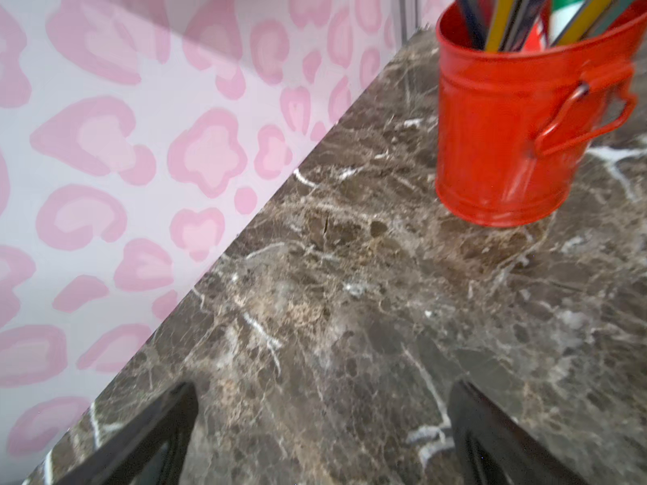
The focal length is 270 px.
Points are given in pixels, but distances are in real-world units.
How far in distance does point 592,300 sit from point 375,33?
421 millimetres

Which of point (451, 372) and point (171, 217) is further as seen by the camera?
point (171, 217)

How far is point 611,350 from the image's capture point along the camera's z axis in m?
0.148

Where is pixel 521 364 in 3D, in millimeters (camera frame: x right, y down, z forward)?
(113, 65, 156)

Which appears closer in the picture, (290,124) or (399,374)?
(399,374)

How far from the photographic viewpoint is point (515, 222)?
196 millimetres

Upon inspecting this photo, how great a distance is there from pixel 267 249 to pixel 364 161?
135mm

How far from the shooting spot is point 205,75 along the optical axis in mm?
270

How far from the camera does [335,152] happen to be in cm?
31.9

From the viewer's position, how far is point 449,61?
0.480ft

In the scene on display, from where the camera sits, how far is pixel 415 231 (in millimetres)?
225

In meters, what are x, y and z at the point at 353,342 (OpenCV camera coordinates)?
(0.021, 0.066, 0.192)

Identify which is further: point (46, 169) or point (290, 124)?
point (290, 124)

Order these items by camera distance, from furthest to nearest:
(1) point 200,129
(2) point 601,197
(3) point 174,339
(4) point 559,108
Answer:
(1) point 200,129, (3) point 174,339, (2) point 601,197, (4) point 559,108

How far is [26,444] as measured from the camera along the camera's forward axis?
0.840 feet

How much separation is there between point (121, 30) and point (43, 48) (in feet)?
0.179

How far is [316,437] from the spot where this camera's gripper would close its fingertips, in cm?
9.6

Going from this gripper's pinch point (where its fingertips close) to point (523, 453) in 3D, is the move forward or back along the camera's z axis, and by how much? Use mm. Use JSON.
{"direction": "back", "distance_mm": 29}

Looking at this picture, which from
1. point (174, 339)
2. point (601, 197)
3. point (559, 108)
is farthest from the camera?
point (174, 339)

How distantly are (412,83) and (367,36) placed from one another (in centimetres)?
12.3

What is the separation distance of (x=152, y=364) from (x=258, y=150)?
9.52 inches

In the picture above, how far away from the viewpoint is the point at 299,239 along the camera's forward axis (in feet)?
0.857

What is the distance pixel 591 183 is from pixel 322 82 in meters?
0.311

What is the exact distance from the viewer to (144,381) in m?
0.228

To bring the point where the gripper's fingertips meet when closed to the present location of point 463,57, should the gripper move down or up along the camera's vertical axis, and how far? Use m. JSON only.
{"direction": "up", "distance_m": 0.136}

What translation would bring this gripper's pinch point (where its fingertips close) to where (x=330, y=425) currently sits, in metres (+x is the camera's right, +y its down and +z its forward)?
(0.005, 0.056, 0.074)

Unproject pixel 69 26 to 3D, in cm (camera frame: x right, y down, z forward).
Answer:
(-18.6, -14.8, 19.5)
